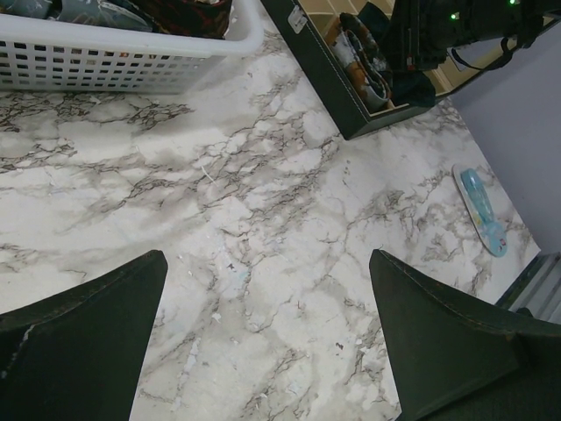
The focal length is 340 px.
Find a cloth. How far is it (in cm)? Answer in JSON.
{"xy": [351, 43], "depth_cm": 44.0}
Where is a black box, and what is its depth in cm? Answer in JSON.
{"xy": [302, 21], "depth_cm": 44.8}
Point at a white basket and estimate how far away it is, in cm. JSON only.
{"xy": [46, 56], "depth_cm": 23.2}
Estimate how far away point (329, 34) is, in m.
0.440
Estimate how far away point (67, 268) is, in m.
0.251
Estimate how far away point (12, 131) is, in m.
0.266
